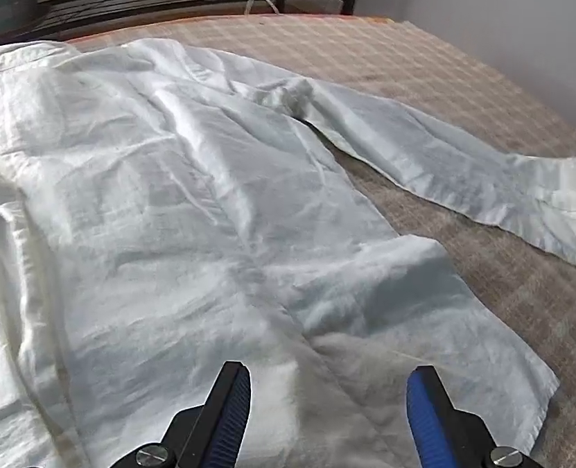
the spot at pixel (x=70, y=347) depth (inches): 7.4
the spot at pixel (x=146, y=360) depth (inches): 7.6
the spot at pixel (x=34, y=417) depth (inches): 6.2
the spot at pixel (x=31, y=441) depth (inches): 5.9
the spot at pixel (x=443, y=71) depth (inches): 23.2
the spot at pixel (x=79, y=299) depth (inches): 8.1
